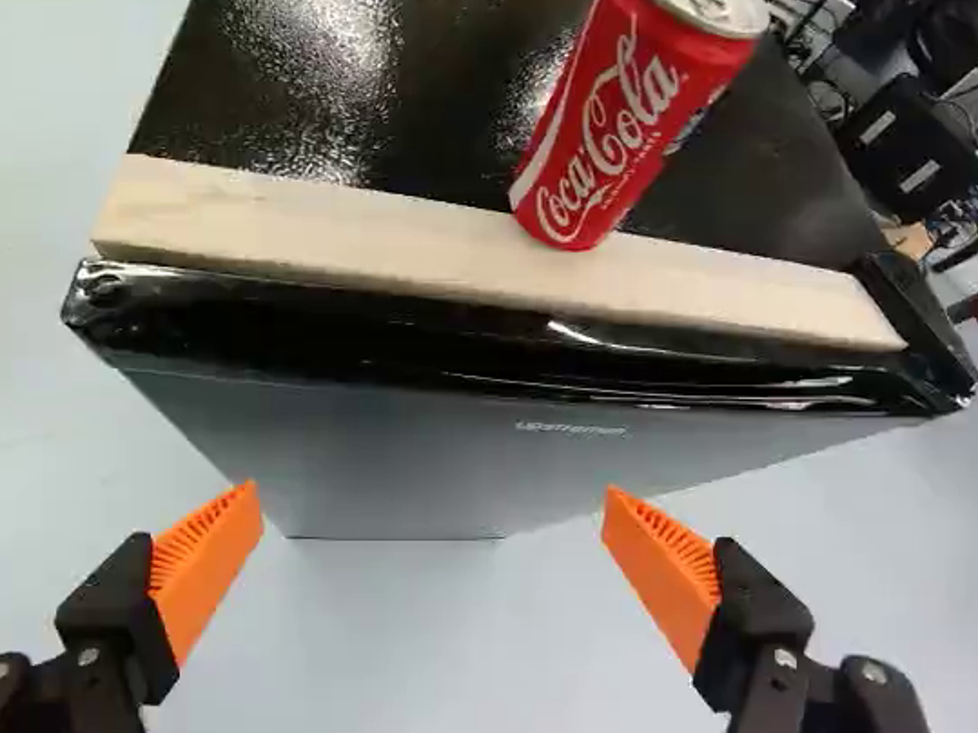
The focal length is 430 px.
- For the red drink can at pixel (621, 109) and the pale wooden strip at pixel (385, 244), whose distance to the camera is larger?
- Probably the pale wooden strip.
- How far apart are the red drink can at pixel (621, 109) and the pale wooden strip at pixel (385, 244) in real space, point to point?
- Best guess: 11.4 cm.
